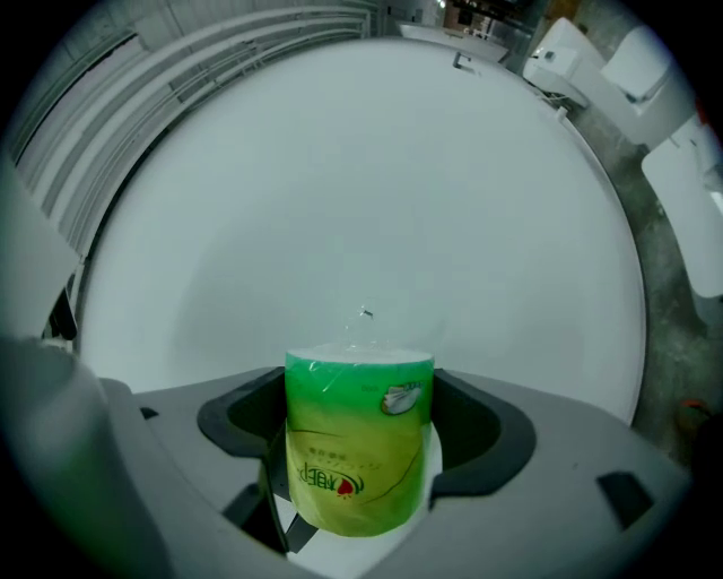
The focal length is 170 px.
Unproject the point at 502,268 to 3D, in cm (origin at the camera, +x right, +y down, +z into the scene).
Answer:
(18.8, -2.1, 18.5)

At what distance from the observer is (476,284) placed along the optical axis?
0.18 meters

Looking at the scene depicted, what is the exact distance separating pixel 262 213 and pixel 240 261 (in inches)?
3.28

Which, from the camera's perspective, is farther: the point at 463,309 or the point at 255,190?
the point at 255,190

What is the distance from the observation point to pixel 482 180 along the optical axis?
0.22 meters

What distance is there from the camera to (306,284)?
0.20 metres

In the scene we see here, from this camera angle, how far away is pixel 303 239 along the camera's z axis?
213 mm

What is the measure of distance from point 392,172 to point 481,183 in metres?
0.15

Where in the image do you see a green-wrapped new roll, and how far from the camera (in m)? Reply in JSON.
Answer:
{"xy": [359, 434], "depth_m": 0.054}

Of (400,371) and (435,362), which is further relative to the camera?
(435,362)

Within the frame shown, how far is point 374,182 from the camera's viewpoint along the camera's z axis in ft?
0.76

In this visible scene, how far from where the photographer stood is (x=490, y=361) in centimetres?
15.9

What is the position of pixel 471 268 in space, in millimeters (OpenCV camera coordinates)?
(139, -20, 188)

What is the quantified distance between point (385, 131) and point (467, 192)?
20.6cm

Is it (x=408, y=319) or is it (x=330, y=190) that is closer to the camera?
(x=408, y=319)

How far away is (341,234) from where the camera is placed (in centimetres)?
21.1

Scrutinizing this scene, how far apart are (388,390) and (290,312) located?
158mm

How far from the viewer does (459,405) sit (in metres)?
0.05
